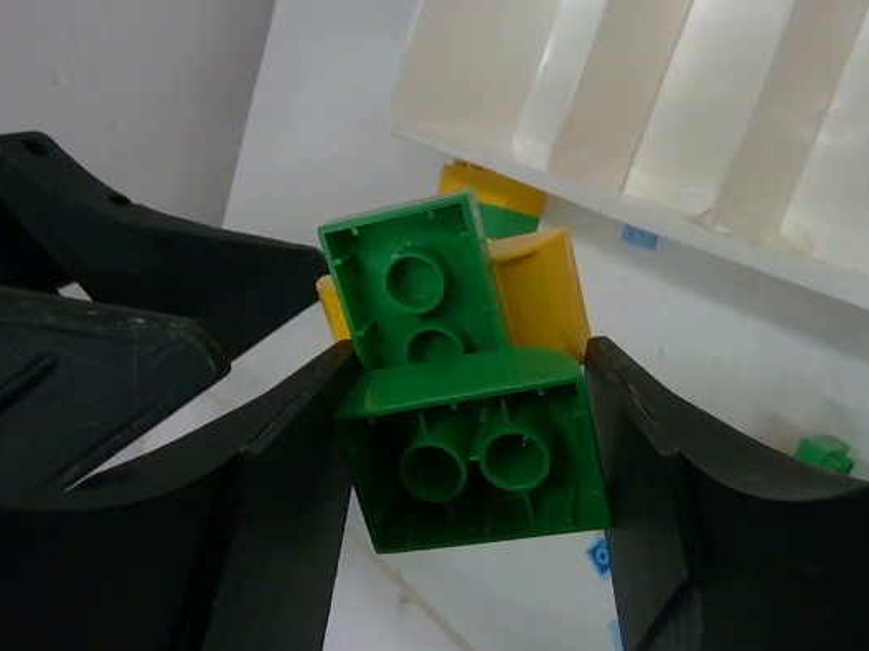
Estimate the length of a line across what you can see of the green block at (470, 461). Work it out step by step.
Real span ≈ 3.3 cm
Opposite edges: (453, 362), (484, 541)
Span in pixels = √((484 - 453)² + (541 - 362)²) = 182 px
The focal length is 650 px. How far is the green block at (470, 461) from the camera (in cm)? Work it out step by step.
Depth = focal length · real span / span in pixels = 650 · 3.3 / 182 = 11.8 cm
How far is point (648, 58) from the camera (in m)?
0.321
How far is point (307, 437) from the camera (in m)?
0.103
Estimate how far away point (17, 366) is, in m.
0.135
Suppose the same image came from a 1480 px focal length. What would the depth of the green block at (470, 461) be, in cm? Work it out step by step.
Depth = focal length · real span / span in pixels = 1480 · 3.3 / 182 = 26.8 cm
